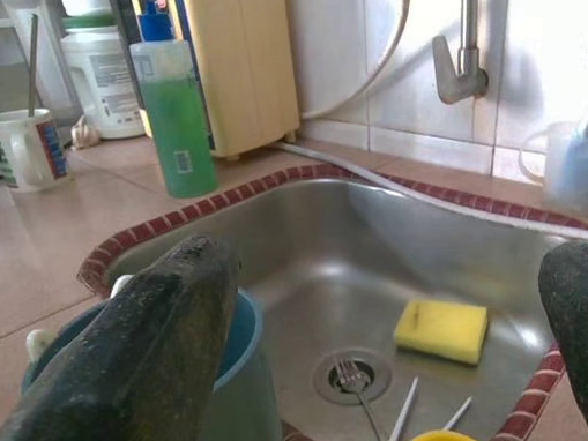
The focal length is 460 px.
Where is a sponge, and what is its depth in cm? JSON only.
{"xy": [448, 329], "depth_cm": 51.7}
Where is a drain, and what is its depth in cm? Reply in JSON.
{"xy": [326, 381], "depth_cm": 50.5}
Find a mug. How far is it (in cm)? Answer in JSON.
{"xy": [25, 149], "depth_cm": 56.9}
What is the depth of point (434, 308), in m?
0.55
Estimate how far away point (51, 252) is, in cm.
45.1
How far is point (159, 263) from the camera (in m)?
0.08
